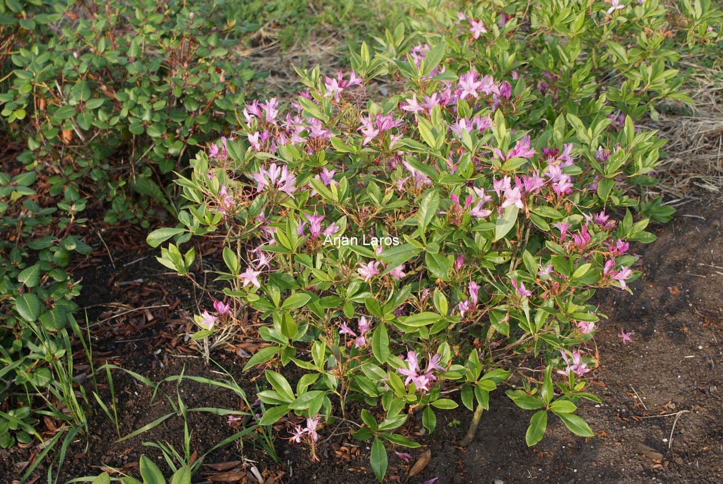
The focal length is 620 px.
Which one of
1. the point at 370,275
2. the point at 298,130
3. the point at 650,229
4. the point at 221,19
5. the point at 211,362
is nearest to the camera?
the point at 370,275

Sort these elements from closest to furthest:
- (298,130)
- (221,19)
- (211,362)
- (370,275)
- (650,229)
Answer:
(370,275)
(298,130)
(211,362)
(650,229)
(221,19)

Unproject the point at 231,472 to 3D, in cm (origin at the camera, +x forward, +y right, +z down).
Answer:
(221, -46, 82)

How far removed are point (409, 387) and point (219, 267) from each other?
5.02ft

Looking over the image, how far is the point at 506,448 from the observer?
7.46ft

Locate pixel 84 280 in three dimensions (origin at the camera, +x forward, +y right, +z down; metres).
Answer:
(2.97, -1.32, 0.18)

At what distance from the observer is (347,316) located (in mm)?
1847

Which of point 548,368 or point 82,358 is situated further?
point 82,358

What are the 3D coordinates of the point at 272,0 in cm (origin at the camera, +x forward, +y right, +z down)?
(496, -71, -192)

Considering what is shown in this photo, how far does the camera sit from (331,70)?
4.44m

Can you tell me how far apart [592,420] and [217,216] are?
156 centimetres

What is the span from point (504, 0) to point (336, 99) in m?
1.05

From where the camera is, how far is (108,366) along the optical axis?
227 centimetres

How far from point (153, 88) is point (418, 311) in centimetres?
173

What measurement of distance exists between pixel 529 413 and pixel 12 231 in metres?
2.32

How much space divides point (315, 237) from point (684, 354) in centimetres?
164

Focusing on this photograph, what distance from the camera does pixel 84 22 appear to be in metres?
2.95

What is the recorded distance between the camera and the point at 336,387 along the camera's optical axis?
7.39 ft

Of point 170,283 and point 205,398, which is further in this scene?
point 170,283

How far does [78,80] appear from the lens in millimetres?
3023

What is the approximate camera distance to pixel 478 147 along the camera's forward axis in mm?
1815

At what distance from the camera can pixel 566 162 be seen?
1.88 m

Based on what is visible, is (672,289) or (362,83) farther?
(672,289)
